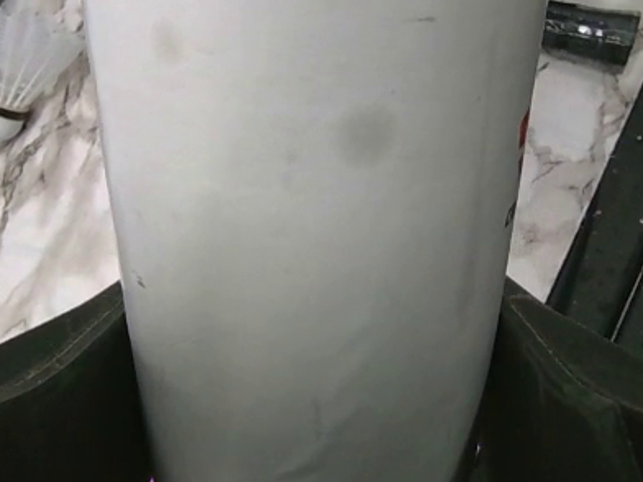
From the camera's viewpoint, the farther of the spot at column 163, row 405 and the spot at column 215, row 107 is the spot at column 163, row 405.
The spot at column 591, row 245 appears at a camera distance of 31.3 centimeters.
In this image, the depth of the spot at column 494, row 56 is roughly 7.2 centimeters.
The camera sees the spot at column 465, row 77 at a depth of 7.0 centimeters.
